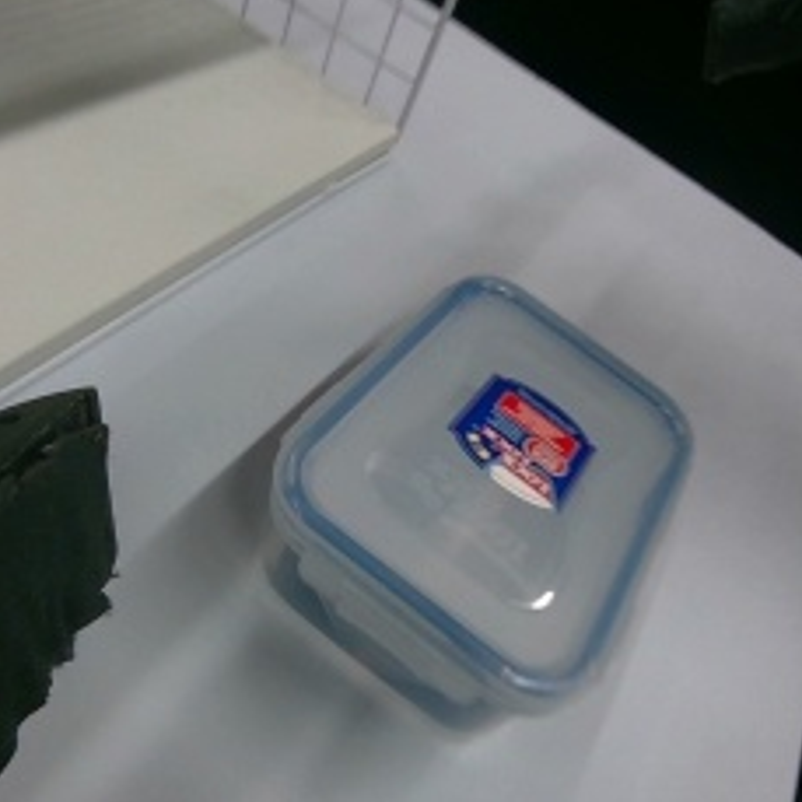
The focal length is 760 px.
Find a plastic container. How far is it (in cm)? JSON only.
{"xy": [481, 464], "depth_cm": 19.9}
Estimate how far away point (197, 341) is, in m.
0.26
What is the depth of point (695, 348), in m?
0.36
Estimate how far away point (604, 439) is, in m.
0.22
